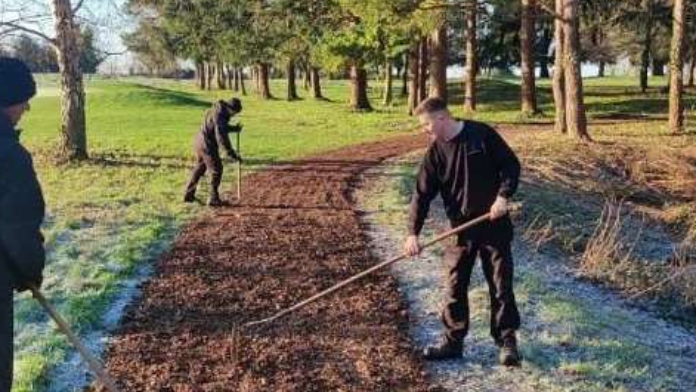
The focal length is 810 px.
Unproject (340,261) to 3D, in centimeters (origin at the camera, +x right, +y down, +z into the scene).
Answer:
(-8, 73, 908)

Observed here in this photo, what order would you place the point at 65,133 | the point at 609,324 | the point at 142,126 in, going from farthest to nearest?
the point at 142,126, the point at 65,133, the point at 609,324

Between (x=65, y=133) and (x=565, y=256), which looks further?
(x=65, y=133)

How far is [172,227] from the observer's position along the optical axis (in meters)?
10.9

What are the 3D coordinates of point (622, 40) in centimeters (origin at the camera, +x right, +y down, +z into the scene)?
(1850, -1045, 5528)

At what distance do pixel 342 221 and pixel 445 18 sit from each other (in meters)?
12.8

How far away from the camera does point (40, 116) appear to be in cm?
3259

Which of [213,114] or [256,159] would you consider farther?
[256,159]

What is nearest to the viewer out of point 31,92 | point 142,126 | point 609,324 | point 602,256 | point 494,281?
point 31,92

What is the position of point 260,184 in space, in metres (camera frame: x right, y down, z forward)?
(-1.57, -0.21, 14.42)

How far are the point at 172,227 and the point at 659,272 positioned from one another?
6210mm

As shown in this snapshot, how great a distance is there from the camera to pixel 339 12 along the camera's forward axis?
30.9m

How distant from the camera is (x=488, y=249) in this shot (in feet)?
19.5

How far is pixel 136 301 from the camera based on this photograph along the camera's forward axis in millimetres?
7505

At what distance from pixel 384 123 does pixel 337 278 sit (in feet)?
67.2

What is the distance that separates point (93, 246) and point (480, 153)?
558 centimetres

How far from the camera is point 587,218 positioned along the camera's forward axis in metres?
13.3

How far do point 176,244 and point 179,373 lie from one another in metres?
4.13

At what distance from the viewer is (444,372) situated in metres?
5.97

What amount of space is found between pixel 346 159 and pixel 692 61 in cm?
3547

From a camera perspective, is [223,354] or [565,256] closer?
[223,354]

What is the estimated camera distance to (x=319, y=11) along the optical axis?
3178 cm

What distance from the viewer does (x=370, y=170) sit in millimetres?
16480
